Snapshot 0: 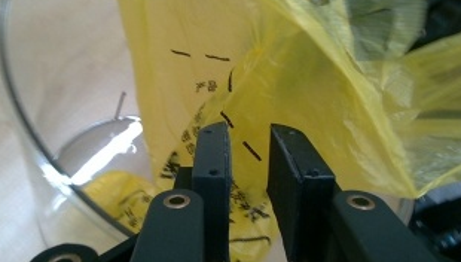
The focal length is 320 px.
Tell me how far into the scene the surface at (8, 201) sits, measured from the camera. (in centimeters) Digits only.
19.7
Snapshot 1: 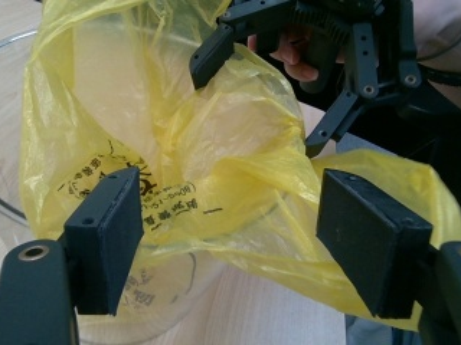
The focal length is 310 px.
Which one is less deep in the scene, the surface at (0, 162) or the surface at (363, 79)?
surface at (363, 79)
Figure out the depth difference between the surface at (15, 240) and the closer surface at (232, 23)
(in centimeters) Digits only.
3.8
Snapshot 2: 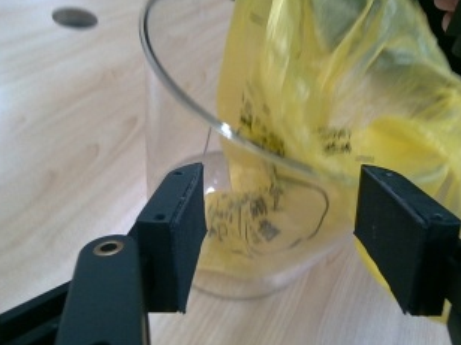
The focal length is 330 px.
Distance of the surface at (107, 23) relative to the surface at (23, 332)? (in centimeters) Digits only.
42.6
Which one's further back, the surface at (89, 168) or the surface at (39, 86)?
surface at (39, 86)
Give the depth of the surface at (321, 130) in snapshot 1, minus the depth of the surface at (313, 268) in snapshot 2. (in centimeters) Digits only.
-9.5
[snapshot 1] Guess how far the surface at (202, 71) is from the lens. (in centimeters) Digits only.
19.4
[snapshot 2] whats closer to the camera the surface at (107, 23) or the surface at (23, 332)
surface at (23, 332)
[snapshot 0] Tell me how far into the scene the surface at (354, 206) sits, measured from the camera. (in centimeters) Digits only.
7.1
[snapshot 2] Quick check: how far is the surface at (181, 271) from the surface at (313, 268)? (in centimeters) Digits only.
20.9
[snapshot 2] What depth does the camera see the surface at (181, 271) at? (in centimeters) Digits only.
7.9
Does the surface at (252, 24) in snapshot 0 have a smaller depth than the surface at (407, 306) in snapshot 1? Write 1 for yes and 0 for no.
0
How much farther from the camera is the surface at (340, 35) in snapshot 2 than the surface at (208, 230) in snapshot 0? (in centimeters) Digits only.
9.6
